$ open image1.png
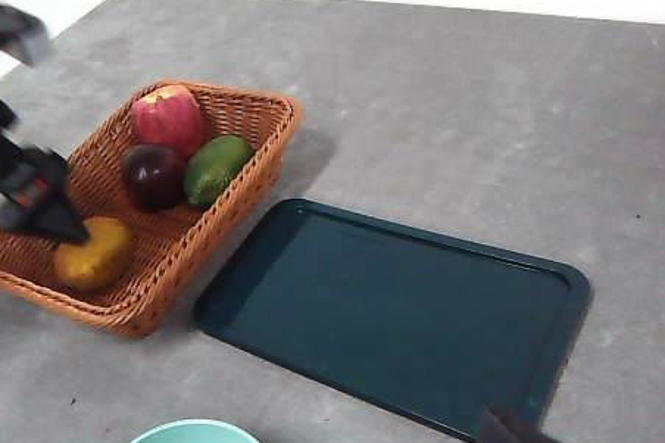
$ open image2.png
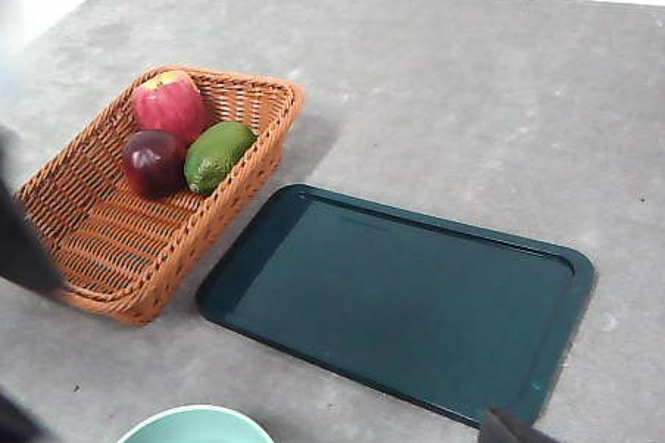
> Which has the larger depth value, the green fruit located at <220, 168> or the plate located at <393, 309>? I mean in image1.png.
the green fruit
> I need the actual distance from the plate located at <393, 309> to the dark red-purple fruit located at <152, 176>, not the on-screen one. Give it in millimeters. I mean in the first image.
244 millimeters
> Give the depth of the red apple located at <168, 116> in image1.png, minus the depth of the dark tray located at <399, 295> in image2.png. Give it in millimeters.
131 millimeters
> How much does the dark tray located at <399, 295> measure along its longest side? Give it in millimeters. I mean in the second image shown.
271 millimeters
